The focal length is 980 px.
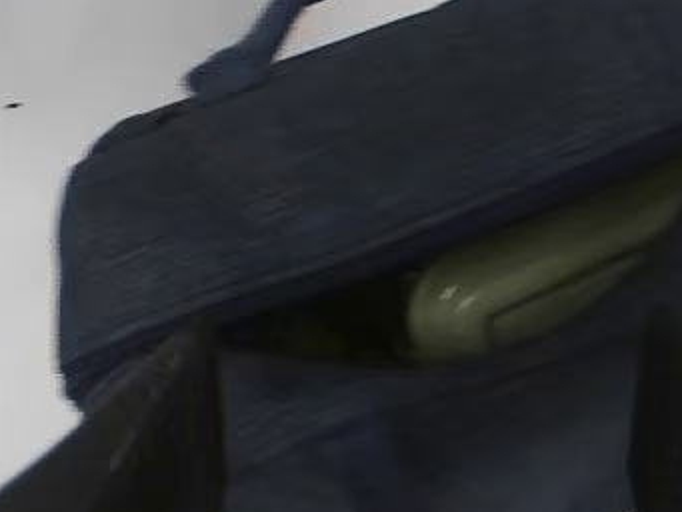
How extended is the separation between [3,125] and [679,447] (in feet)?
1.45

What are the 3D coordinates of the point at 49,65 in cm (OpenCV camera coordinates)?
(-14.3, -9.5, 49.7)

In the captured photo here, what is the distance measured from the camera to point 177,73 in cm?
48.0

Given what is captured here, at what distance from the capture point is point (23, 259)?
45.7 centimetres

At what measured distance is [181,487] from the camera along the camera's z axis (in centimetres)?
10.5

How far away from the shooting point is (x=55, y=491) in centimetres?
8.6

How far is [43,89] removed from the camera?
49.2 centimetres

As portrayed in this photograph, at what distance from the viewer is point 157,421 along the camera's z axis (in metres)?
0.10

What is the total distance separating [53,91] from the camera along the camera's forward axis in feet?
1.61

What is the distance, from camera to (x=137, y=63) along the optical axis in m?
0.49

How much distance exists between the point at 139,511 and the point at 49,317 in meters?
0.36

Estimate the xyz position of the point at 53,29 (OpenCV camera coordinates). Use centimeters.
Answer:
(-14.4, -11.5, 50.5)

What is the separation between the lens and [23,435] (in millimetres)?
423

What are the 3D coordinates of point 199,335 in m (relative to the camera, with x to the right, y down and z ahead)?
(-0.016, 0.009, 0.117)
